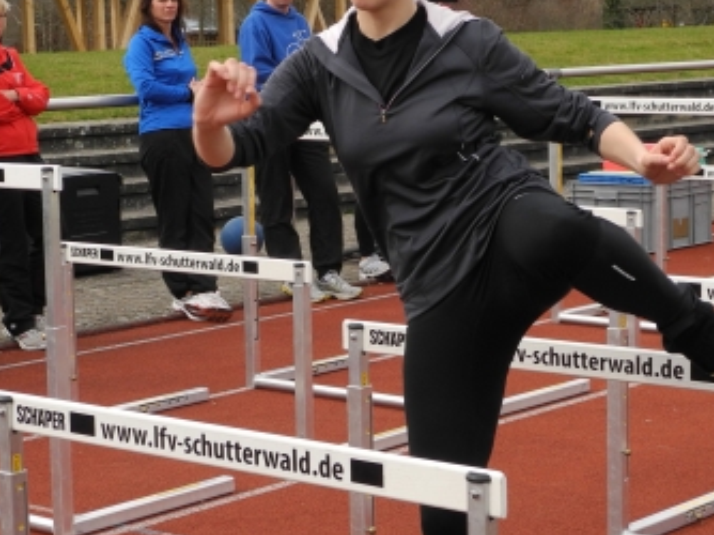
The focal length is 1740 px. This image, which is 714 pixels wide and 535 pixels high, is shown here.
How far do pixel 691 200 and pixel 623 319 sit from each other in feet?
26.9

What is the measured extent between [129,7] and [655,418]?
1083 inches

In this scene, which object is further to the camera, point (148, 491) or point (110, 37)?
point (110, 37)

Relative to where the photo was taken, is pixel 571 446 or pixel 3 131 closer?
pixel 571 446

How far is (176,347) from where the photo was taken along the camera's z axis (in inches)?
414

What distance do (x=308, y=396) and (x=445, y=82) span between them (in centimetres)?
399

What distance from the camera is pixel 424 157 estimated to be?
12.1 ft

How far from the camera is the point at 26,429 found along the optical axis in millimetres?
4150

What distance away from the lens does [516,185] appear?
3719 millimetres

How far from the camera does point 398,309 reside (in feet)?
37.1

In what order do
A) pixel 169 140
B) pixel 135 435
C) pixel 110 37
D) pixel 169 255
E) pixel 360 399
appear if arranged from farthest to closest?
pixel 110 37 → pixel 169 140 → pixel 169 255 → pixel 360 399 → pixel 135 435

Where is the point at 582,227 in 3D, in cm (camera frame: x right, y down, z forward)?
(47, -8, 366)

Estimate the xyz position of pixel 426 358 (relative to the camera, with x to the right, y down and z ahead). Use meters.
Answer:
(0.15, 0.20, 3.74)

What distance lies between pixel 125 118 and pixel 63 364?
10898 millimetres

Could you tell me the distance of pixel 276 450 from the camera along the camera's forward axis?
3561mm

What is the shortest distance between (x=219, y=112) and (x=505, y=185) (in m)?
0.62

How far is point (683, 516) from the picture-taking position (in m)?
6.31

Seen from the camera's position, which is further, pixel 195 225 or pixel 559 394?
pixel 195 225

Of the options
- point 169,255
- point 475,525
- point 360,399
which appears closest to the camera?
point 475,525

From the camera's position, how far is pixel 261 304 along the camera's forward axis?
11937 millimetres

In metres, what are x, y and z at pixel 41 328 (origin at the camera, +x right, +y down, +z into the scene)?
(-1.92, 0.37, 10.63)

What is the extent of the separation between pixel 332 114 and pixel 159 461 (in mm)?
4101

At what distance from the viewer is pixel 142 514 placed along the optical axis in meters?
6.64
